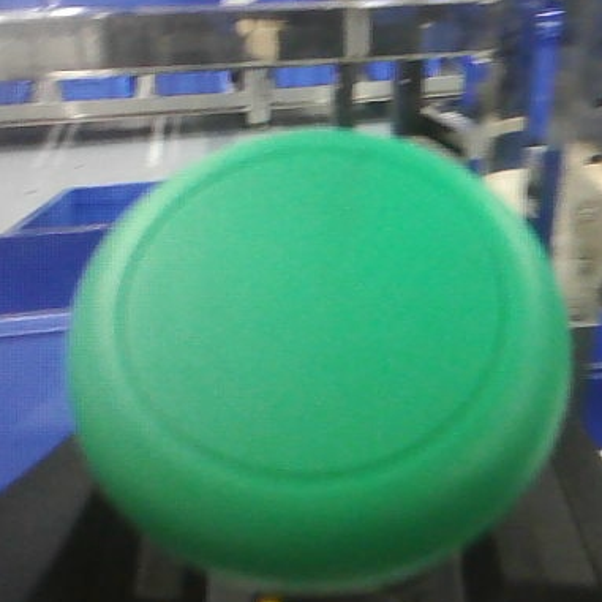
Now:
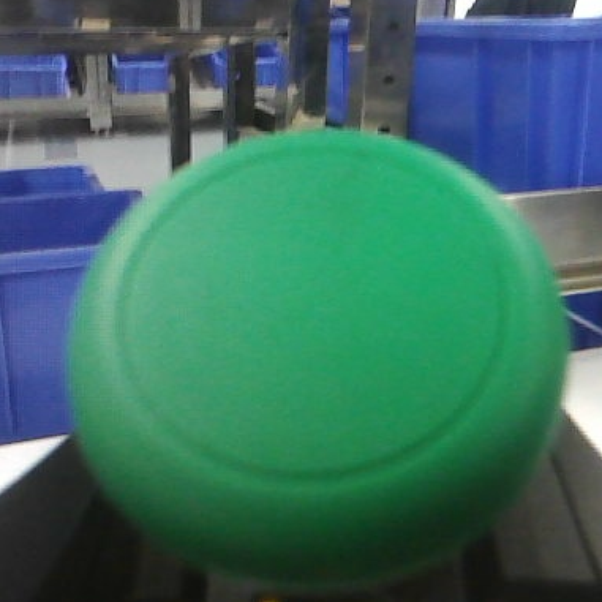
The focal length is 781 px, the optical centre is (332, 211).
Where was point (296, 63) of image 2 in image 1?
[497, 88]
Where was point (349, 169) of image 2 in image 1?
moved
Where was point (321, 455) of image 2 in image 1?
moved
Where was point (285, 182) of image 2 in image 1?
moved
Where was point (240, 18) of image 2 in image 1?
[436, 39]
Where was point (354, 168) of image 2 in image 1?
moved
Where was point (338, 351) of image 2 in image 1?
moved
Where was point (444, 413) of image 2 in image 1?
moved
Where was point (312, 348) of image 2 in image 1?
moved
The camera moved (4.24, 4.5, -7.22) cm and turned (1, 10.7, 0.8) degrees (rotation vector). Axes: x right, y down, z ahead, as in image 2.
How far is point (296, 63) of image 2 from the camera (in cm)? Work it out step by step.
Same point in image 1: (497, 88)
Lens distortion: small
Without the rotation = (497, 88) rotated by (-1, -10.7, -0.8) degrees = (347, 103)
Parallax in x = 347 - 296 = 51 px
Pixels from centre = 347 - 332 = 15 px
Depth = (focal length × move right - pixels from centre × move ahead) / parallax = (781 × 4.24 - 15 × (-7.22)) / 51 = (3311.44 - (-108.3)) / 51 = 3419.74 / 51 = 67.1 cm
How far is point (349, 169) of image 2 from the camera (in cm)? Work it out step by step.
Same point in image 1: it moved, so can't triangulate
Depth ≈ 8.1 cm
